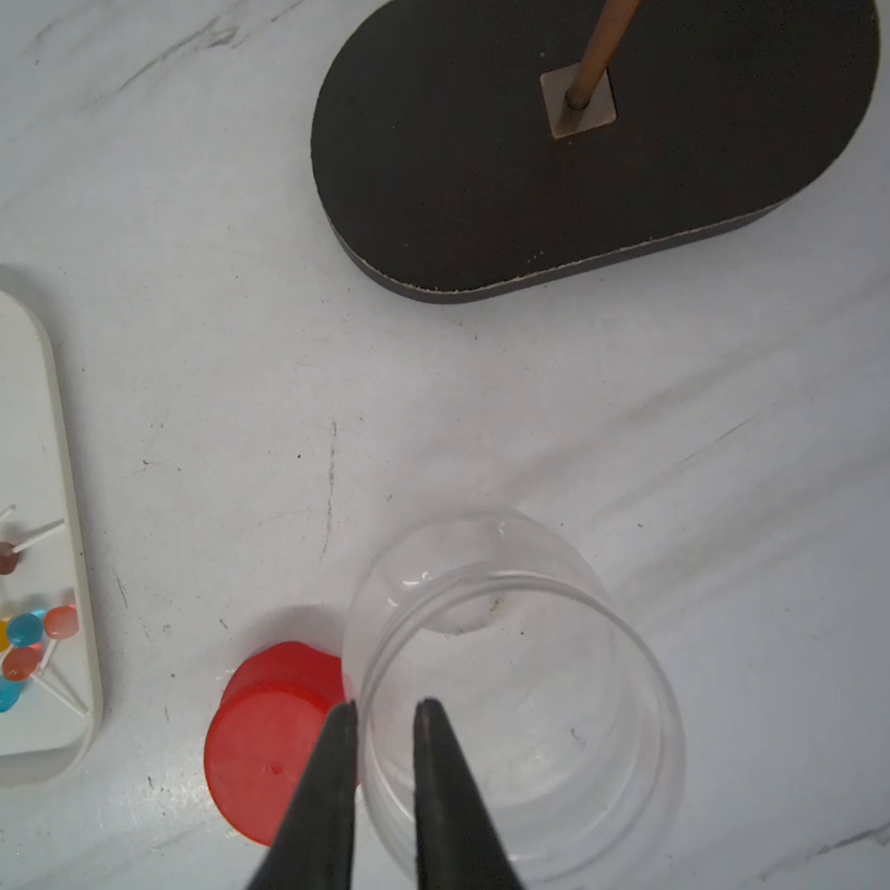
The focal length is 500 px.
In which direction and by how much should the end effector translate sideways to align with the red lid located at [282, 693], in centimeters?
4.2 cm to the left, roughly.
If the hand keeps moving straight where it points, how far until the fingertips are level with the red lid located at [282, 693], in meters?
Around 0.074 m forward.
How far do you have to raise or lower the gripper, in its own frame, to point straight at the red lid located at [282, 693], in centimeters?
Move 8.5 cm down.
